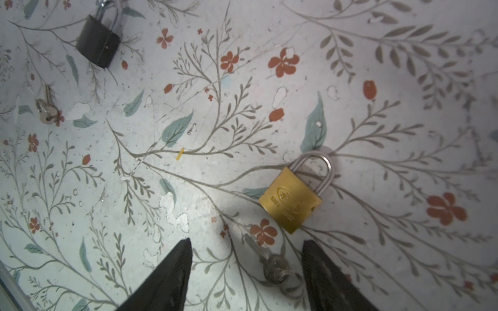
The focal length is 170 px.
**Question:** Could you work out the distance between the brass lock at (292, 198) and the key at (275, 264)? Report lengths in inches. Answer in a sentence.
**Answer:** That's roughly 1.7 inches.

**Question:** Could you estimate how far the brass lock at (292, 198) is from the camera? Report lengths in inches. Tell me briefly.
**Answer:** Estimated at 3.6 inches.

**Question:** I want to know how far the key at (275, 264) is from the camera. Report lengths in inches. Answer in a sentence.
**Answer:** That's 4.1 inches.

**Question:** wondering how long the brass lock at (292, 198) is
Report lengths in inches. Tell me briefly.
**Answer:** 1.7 inches.

